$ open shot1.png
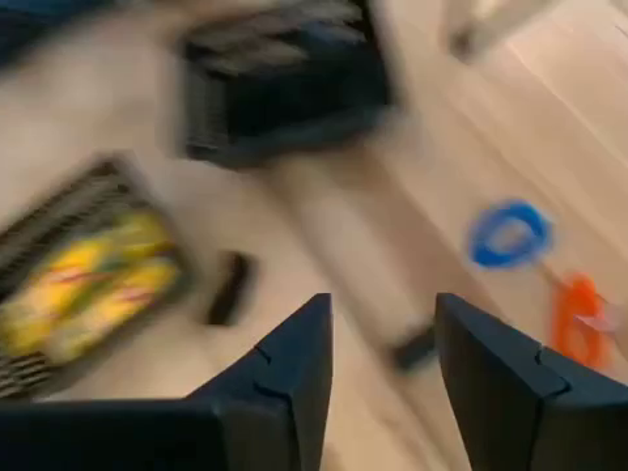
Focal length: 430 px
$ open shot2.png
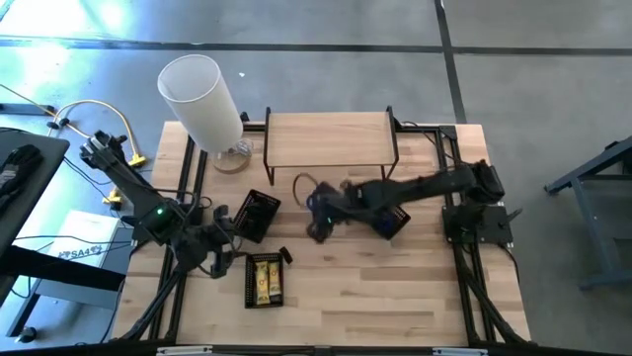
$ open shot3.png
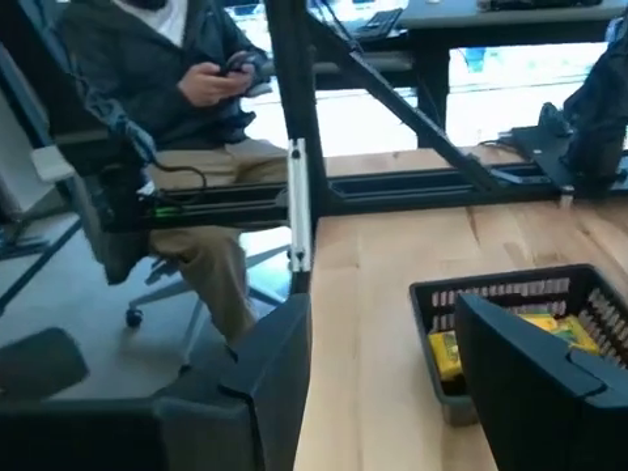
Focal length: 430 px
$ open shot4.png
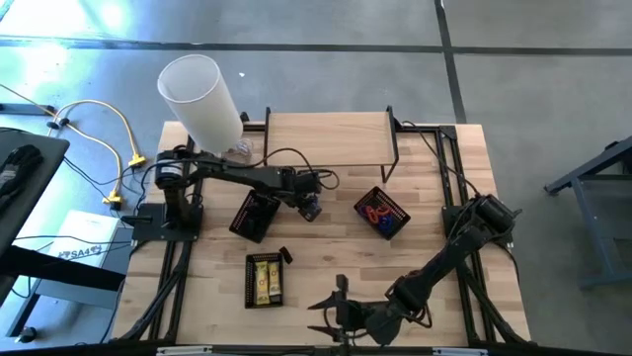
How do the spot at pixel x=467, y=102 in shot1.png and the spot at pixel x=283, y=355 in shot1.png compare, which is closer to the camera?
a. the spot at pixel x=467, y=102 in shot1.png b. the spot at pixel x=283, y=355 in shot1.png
b.
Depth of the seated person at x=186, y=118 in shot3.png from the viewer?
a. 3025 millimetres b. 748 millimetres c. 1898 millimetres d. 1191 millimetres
d.
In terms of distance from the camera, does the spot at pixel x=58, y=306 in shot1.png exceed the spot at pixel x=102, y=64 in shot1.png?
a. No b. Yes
a.
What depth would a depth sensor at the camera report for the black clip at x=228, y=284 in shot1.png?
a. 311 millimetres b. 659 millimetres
a.
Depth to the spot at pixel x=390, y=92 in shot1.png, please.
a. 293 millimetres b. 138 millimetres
a.
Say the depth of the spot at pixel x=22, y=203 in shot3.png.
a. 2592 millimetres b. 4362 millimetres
a.
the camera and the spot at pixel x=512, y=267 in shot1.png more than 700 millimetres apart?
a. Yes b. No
b.
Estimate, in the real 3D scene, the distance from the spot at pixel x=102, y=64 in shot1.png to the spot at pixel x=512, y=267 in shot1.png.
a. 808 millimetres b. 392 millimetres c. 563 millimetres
b.
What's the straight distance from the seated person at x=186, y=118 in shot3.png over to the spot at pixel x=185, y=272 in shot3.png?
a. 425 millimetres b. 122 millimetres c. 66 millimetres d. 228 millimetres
a.
